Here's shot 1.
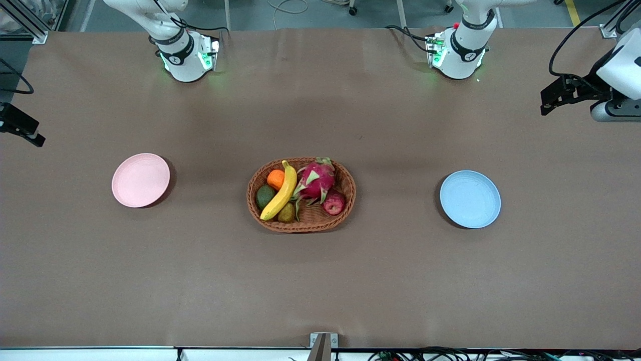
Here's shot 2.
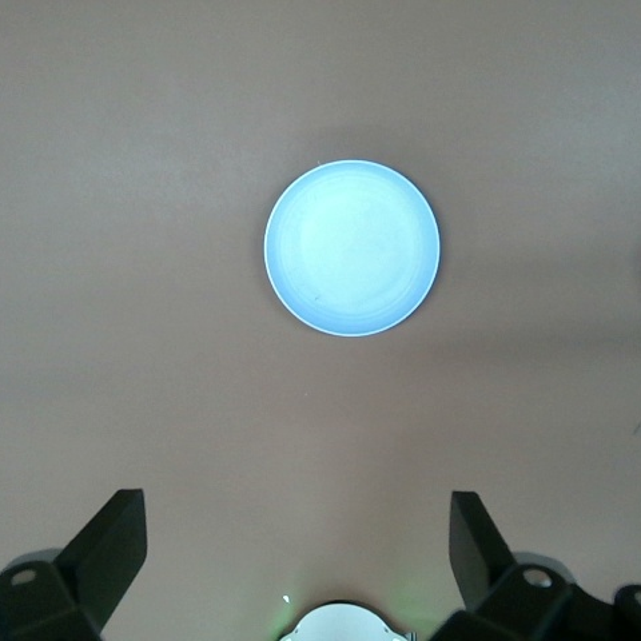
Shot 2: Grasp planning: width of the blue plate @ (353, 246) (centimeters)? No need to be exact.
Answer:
20 cm
